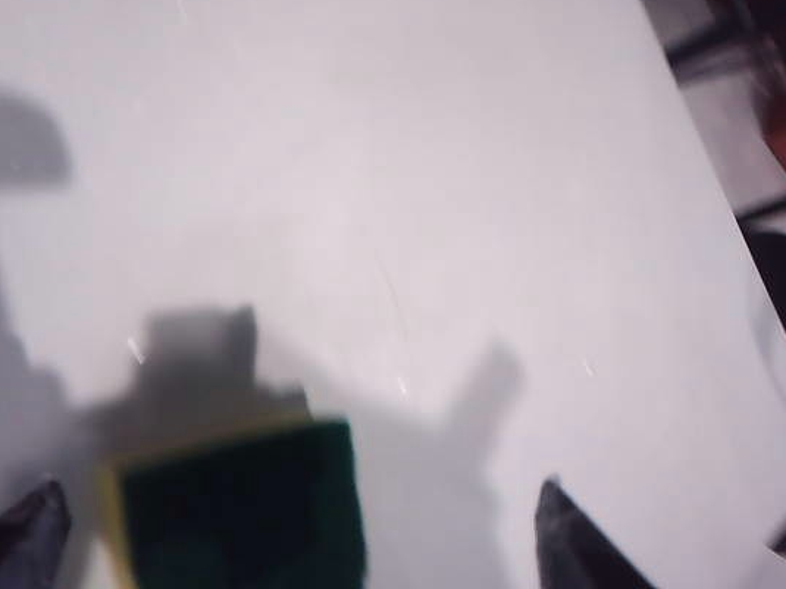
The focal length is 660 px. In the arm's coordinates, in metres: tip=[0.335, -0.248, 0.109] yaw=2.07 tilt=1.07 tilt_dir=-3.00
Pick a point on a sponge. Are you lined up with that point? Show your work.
Sponge: pixel (241, 516)
Spot straight below the gripper: (126, 527)
Error right in the picture ~ 0.028 m
Error up in the picture ~ 0.004 m
Picture right, in the arm's axes = (cos(yaw), sin(yaw)) = (cos(2.07), sin(2.07)) = (-0.479, 0.878)
Picture up, in the arm's axes = (-sin(yaw), cos(yaw)) = (-0.878, -0.479)
Move = error right * picture right + error up * picture up = 0.028 * (-0.479, 0.878) + 0.004 * (-0.878, -0.479) = (-0.017, 0.023) m
New position = tip + move = (0.335, -0.248) + (-0.017, 0.023) = (0.318, -0.225) m
Length of the move = sqrt((-0.017)**2 + 0.023**2) = 0.029 m
Lined up (within 0.02 m)? 0.029 >= 0.02, so no
